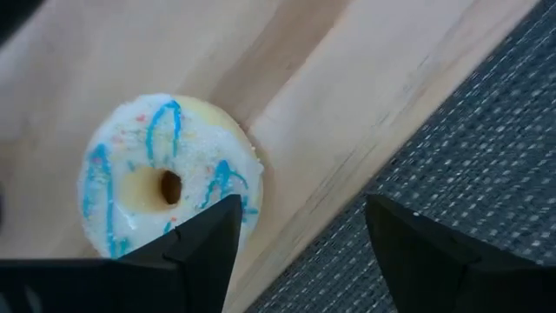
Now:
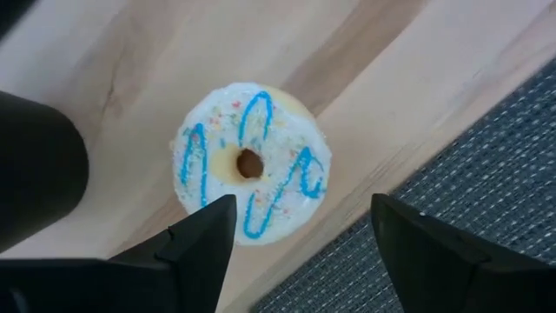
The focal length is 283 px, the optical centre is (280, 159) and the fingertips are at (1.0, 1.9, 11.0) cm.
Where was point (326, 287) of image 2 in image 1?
out of view
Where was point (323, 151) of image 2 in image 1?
[250, 164]
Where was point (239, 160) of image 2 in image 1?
[164, 184]
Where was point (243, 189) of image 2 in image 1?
[159, 218]
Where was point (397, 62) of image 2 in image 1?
[332, 60]
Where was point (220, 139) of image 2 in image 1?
[126, 160]
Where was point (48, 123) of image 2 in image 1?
out of view
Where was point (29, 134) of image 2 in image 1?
out of view
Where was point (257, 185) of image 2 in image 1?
[173, 212]
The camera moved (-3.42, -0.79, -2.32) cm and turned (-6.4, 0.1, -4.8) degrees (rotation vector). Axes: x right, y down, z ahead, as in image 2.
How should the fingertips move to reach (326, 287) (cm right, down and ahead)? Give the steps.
In image 1: out of view, so can't triangulate
Estimated depth ≈ 16.8 cm
Right of the camera = (x - centre x) · depth / focal length = (326 - 280) · 16.8 / 283 = 2.7 cm
Down from the camera = (y - centre y) · depth / focal length = (287 - 159) · 16.8 / 283 = 7.6 cm
From the fingertips = (right, down, depth) - fingertips = (2.7, 7.6, 16.8) - (1.0, 1.9, 11.0) = (1.7, 5.7, 5.8) cm
Would the fingertips close on that exact spot? no
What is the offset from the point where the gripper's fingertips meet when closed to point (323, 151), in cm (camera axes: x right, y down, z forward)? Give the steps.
In image 1: (250, 164)
Lens distortion: small
Corrected for the turn = (250, 164) rotated by (6.4, -0.1, 4.8) degrees = (250, 130)
Shift in x = 250 - 323 = -73 px
Pixels from centre = 250 - 280 = -30 px
Depth = (focal length · move right - pixels from centre · move ahead) / shift = (283 · (-3.42) - (-30) · (-2.32)) / (-73) = (-967.86 - 69.6) / (-73) = -1037.46 / (-73) = 14.2 cm
Right of the camera = (x - centre x) · depth / focal length = (323 - 280) · 14.2 / 283 = 2.2 cm
Down from the camera = (y - centre y) · depth / focal length = (151 - 159) · 14.2 / 283 = -0.4 cm
From the fingertips = (right, down, depth) - fingertips = (2.2, -0.4, 14.2) - (1.0, 1.9, 11.0) = (1.2, -2.3, 3.2) cm
Would the fingertips close on that exact spot? no
